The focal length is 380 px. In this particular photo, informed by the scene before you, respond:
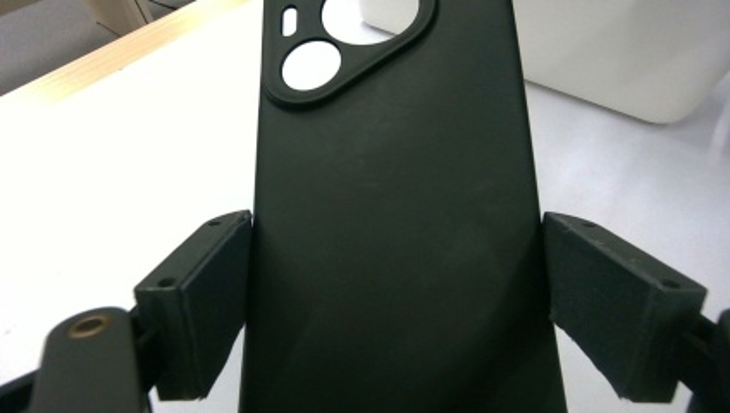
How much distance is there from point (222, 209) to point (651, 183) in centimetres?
26.0

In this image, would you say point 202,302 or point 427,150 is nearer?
point 202,302

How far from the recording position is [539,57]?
0.261 metres

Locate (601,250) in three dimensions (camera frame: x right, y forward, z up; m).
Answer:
(0.044, 0.069, -0.008)

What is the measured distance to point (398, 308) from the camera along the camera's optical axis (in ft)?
0.274

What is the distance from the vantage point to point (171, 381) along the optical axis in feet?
0.217

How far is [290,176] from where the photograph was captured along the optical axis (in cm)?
8.9

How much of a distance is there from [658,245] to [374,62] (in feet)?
0.645

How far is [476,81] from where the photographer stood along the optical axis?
0.307 feet

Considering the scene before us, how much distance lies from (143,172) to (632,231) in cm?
29.8

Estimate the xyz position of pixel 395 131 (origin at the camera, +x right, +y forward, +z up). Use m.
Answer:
(0.007, 0.091, 0.018)

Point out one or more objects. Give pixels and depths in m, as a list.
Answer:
- case (388, 198): 0.087 m

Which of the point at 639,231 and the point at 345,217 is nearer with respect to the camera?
the point at 345,217

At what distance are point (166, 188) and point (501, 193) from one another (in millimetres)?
215

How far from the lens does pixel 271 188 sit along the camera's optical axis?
0.293ft

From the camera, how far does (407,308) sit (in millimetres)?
84

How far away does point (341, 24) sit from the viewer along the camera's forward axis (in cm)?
35.5

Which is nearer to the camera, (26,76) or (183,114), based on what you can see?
(183,114)
